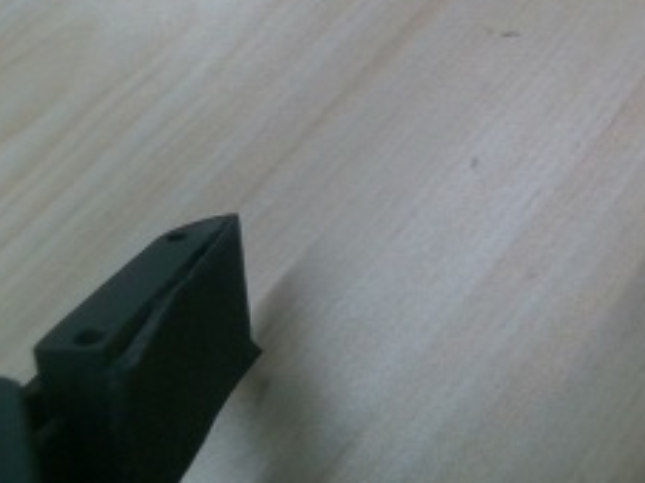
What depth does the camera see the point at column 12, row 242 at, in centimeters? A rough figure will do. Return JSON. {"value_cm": 13}
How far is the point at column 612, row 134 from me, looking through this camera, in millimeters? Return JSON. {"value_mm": 112}
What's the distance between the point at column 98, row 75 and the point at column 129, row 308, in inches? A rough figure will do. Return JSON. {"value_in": 3}
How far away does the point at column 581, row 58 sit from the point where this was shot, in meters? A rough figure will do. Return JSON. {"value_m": 0.12}
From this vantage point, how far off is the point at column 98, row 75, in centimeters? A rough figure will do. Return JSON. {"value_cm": 14}
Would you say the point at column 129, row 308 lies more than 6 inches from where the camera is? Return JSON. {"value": false}
